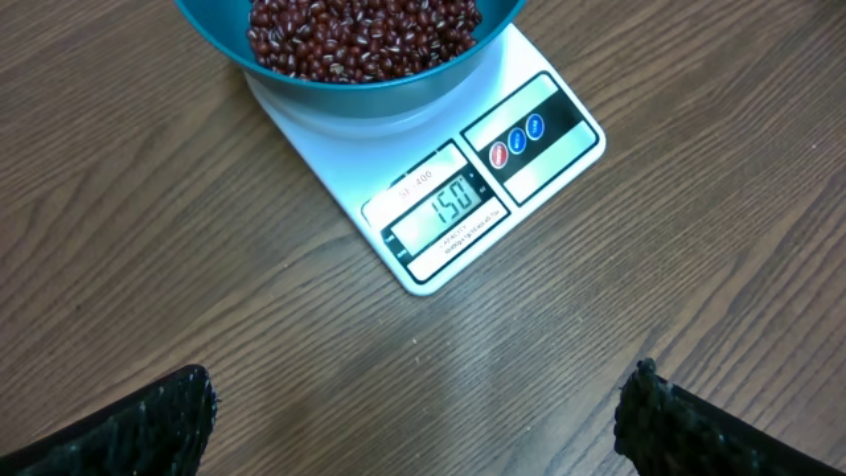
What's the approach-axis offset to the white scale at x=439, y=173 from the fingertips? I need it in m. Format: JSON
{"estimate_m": 0.17}
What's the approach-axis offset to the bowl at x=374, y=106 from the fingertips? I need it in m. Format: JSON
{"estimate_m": 0.14}
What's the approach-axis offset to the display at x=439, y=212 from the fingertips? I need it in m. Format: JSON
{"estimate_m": 0.16}
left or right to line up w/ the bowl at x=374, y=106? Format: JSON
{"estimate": "left"}
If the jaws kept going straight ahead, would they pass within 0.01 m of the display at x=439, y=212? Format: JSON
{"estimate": false}
